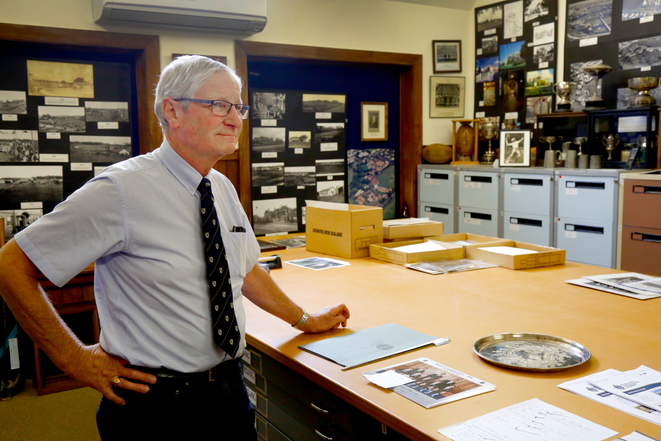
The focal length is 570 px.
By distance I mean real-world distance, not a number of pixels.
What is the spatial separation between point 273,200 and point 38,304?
3.73 m

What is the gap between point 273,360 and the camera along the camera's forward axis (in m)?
1.82

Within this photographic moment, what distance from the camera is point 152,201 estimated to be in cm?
137

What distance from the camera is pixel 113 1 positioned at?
3.55m

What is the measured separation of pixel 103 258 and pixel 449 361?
2.96 feet

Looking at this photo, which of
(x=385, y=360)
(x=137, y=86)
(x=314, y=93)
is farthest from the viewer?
(x=314, y=93)

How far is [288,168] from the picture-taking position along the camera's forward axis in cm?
502

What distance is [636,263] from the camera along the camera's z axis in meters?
3.82

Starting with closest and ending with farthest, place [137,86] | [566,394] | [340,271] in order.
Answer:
[566,394] < [340,271] < [137,86]

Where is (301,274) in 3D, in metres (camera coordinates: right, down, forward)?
(-0.13, 0.24, 2.58)

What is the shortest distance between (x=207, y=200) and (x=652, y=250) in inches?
129

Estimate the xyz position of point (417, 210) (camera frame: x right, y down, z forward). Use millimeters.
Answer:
(850, -96, 5596)

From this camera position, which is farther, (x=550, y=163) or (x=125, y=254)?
(x=550, y=163)

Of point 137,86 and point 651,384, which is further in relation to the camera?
point 137,86

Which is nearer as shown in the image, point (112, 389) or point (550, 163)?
point (112, 389)

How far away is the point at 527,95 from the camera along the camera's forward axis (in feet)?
17.0

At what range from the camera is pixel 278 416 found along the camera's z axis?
1.86m

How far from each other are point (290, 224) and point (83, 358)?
3780 millimetres

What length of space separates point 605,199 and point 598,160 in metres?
0.36

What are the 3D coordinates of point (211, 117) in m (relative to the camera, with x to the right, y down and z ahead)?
(-0.30, -0.26, 1.45)

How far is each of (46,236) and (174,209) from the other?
0.29m

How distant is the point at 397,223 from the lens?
311 cm

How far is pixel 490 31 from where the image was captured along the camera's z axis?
215 inches
